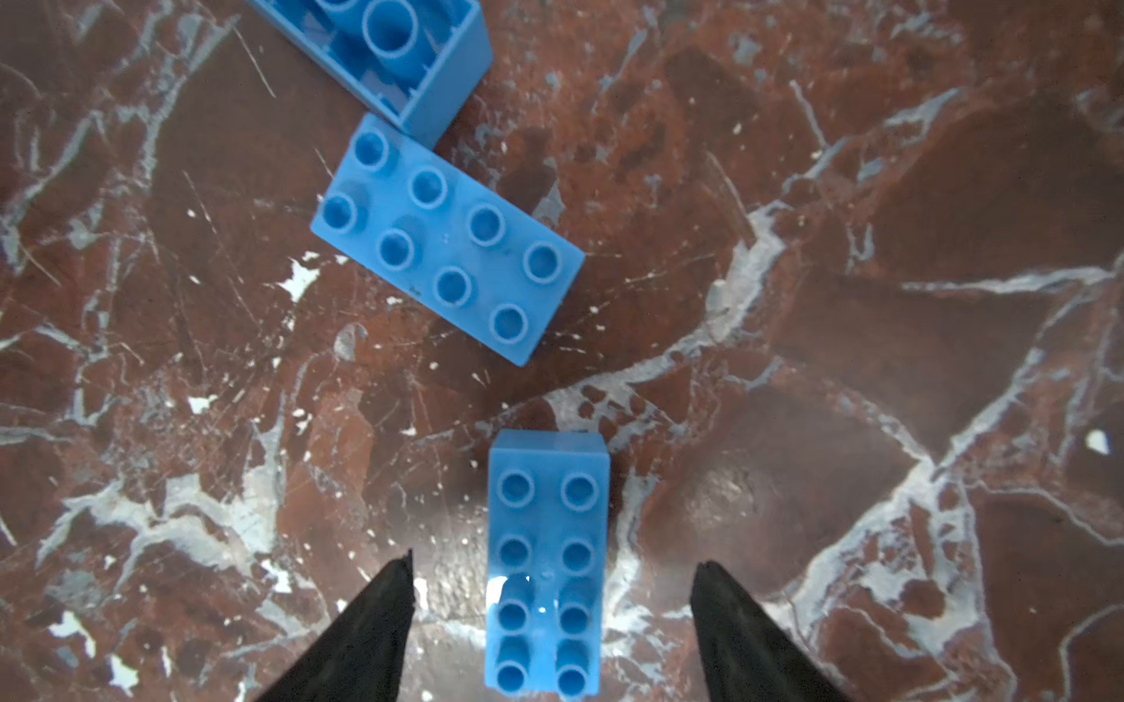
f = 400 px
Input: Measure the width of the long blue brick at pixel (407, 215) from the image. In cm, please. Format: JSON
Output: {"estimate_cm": 3.2}
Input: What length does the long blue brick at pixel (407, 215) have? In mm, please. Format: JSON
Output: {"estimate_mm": 64}
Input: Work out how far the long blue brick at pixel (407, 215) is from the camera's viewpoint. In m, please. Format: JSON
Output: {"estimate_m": 0.100}
